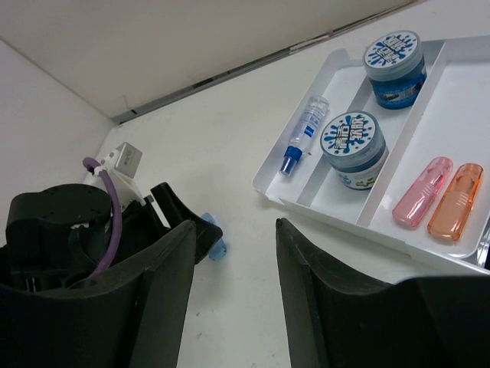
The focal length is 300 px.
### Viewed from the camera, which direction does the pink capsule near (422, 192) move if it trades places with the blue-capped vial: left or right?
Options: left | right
left

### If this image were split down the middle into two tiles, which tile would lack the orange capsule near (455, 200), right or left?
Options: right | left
left

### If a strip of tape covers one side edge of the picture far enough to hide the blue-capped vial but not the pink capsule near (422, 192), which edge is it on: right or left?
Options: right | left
left

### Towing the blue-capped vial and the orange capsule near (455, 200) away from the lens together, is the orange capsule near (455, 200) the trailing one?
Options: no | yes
yes

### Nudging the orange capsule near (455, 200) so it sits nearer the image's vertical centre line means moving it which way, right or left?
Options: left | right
left

